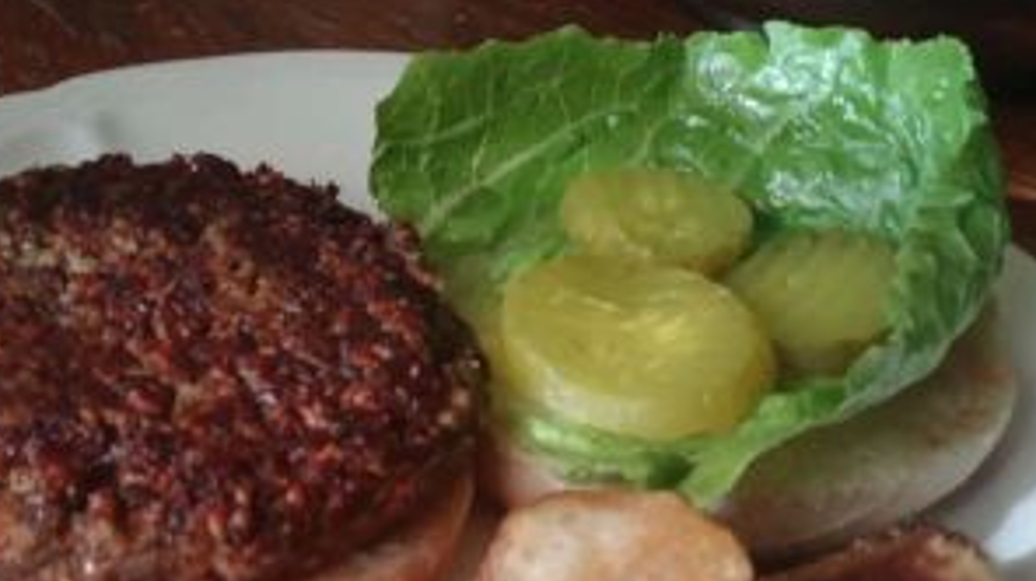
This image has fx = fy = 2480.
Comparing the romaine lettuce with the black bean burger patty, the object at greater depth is the romaine lettuce.
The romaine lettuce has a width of 4.4 inches.
